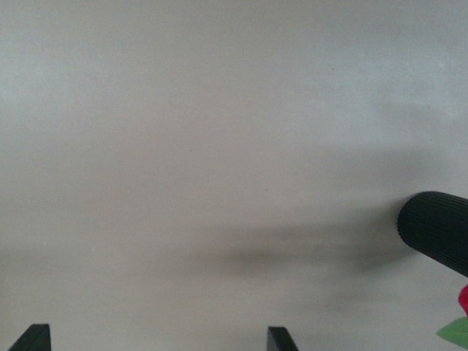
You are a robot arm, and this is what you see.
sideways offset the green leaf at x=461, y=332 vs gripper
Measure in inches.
right 12.6

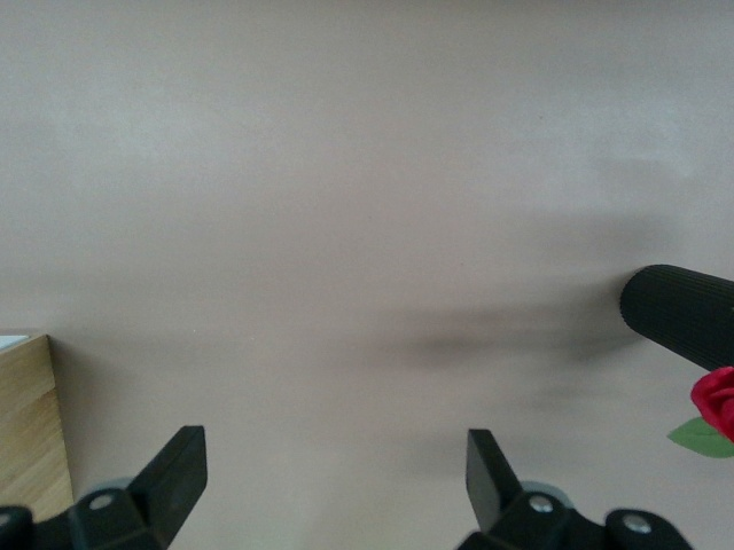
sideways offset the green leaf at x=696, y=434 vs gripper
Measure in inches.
right 12.5

